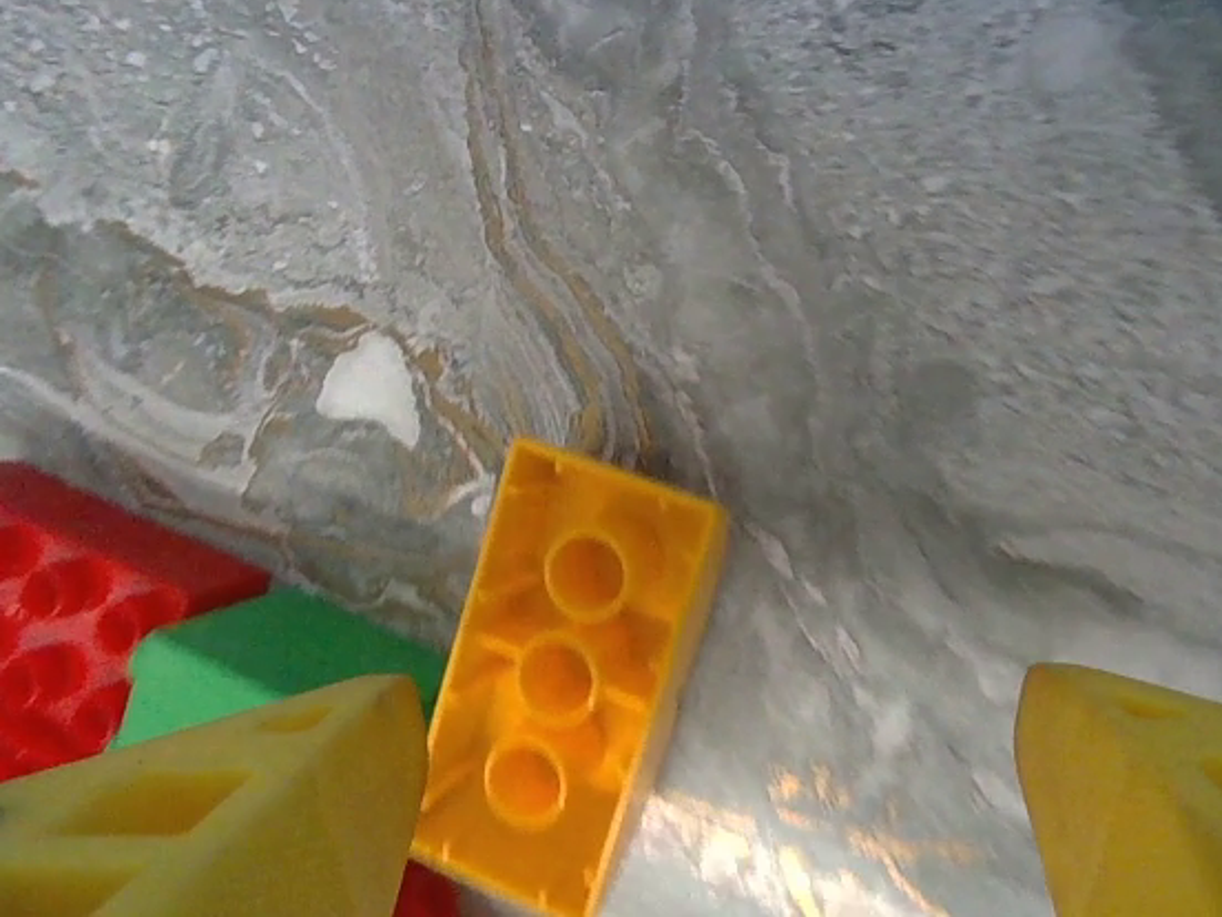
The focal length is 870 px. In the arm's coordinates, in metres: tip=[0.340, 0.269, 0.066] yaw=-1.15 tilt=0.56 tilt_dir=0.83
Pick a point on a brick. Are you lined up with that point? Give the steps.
Brick: pixel (576, 674)
Spot straight below the gripper: (788, 626)
Offset right in the picture ≈ -0.028 m
Offset up in the picture ≈ -0.005 m
Picture right, in the arm's axes = (cos(yaw), sin(yaw)) = (cos(-1.15), sin(-1.15)) = (0.408, -0.913)
Picture up, in the arm's axes = (-sin(yaw), cos(yaw)) = (0.913, 0.408)
Move = offset right · picture right + offset up · picture up = -0.028 · (0.408, -0.913) + (-0.005) · (0.913, 0.408) = (-0.016, 0.024) m
New position = tip + move = (0.340, 0.269) + (-0.016, 0.024) = (0.324, 0.293) m
Length of the move = √((-0.016)² + 0.024²) = 0.029 m
Lined up (within 0.02 m)? 0.029 ≥ 0.02, so no
